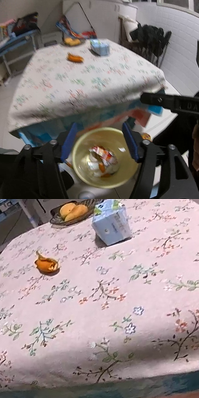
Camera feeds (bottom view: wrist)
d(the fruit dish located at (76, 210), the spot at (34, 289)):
27 cm.
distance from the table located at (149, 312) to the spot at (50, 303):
12 cm.
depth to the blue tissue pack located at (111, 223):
30 cm.
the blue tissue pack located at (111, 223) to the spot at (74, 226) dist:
20 cm.
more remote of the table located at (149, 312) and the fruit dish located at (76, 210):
The fruit dish.
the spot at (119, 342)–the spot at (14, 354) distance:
11 cm.
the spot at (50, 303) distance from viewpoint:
25 cm.
